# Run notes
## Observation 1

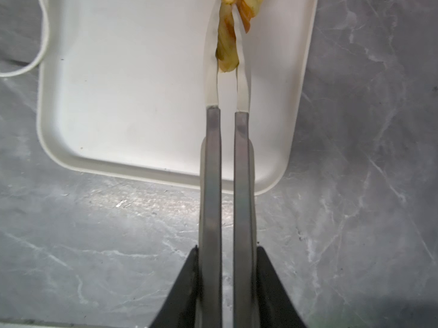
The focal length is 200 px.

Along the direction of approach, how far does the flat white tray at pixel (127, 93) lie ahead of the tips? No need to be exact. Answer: 0.12 m
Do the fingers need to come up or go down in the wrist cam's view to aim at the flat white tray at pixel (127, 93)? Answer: up
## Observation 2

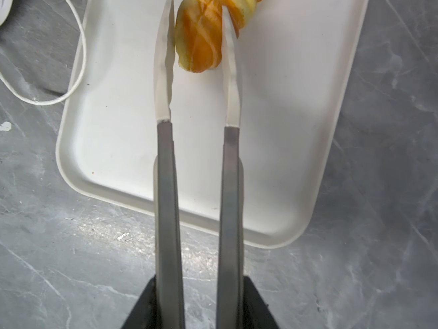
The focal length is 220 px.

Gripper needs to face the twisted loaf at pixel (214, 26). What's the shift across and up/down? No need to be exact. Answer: right 0.01 m, up 0.09 m
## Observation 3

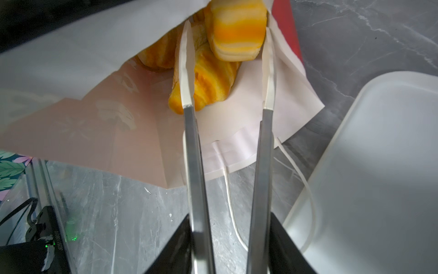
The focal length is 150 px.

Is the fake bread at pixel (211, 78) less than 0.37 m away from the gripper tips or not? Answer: yes
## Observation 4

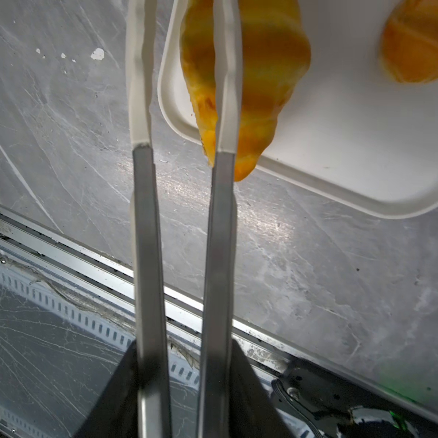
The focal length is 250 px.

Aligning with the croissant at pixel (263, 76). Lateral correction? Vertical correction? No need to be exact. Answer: right 0.04 m, up 0.09 m
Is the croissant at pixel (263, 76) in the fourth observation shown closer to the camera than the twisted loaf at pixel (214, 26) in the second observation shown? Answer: yes
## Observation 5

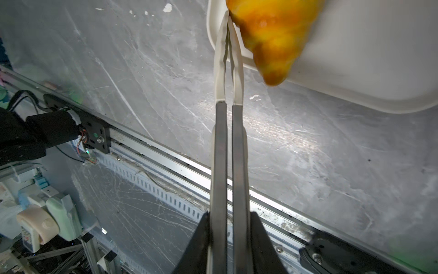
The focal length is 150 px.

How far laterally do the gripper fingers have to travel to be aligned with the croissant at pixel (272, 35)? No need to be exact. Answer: right 0.03 m
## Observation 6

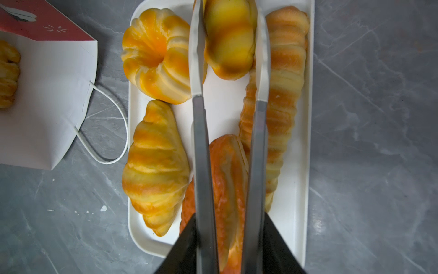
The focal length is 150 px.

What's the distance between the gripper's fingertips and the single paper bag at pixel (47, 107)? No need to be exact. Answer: 0.37 m
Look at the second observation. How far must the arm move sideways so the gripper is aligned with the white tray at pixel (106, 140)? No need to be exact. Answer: left 0.08 m
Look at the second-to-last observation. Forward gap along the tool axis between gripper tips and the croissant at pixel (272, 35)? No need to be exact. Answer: 0.06 m
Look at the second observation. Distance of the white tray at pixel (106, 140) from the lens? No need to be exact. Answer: 0.20 m
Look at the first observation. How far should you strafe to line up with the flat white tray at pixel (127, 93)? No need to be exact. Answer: left 0.09 m
